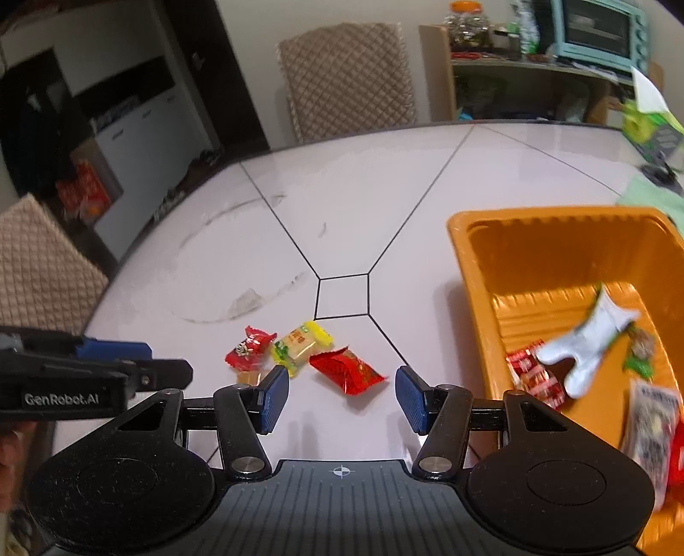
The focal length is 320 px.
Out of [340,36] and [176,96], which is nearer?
[340,36]

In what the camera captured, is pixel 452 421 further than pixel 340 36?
No

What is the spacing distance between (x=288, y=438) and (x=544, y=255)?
22.8 cm

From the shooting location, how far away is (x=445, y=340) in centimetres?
22.4

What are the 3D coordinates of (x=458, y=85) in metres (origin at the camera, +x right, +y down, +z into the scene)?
(0.465, -0.836, 1.007)

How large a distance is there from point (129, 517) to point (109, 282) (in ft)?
1.613

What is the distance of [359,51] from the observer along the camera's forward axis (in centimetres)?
81.9

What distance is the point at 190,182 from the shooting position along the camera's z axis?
2.332 meters

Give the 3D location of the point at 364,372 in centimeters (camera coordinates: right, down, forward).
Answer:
(1.5, 5.0, 20.4)

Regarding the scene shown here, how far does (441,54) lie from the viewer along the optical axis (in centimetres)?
70.8

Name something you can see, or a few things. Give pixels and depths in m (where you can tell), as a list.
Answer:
- red candy (249, 347): 0.236 m
- white wrapper (591, 342): 0.161 m
- orange tray (478, 265)
- red packet (344, 370): 0.203 m
- yellow-green packet (301, 344): 0.235 m

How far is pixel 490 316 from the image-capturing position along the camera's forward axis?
0.493ft

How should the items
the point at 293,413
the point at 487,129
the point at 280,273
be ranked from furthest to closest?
1. the point at 487,129
2. the point at 280,273
3. the point at 293,413

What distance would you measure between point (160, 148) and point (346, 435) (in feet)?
8.930

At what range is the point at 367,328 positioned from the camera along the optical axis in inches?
9.74

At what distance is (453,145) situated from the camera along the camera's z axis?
417 millimetres

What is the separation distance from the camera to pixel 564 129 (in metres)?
0.412

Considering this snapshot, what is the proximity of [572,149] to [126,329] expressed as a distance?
0.674m
